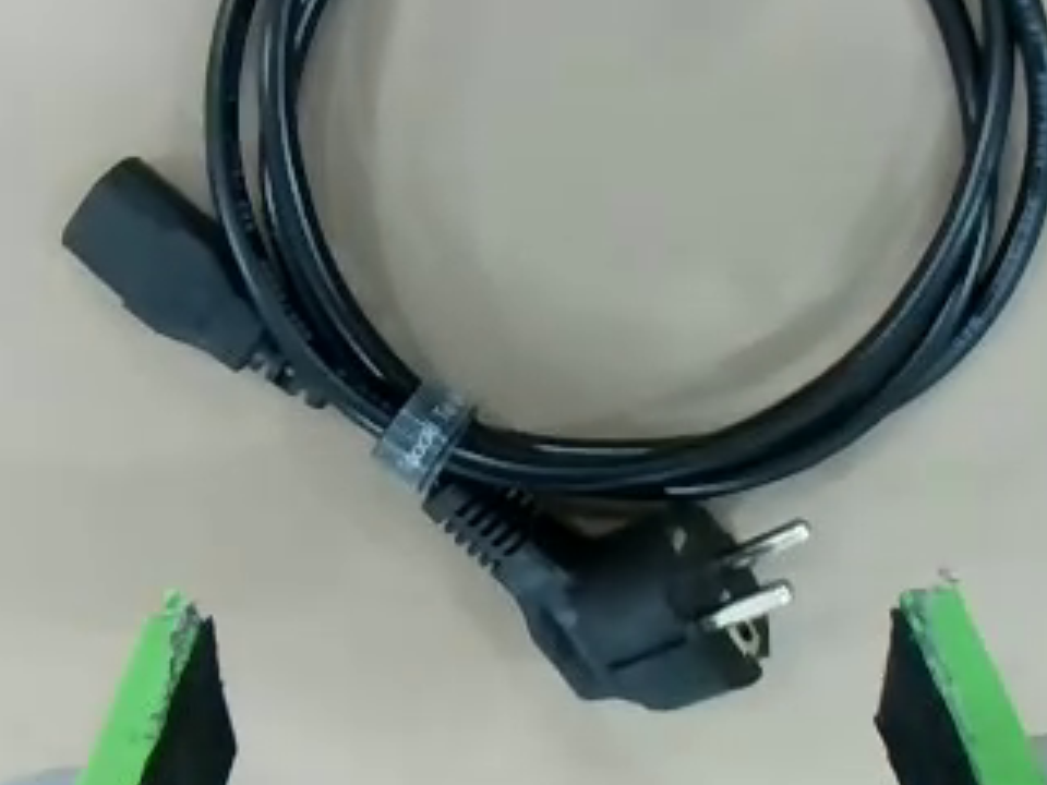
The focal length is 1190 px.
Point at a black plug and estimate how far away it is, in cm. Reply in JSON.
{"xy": [649, 610], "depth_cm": 20.8}
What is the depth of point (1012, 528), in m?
0.232
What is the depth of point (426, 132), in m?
0.224
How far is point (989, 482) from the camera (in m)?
0.231
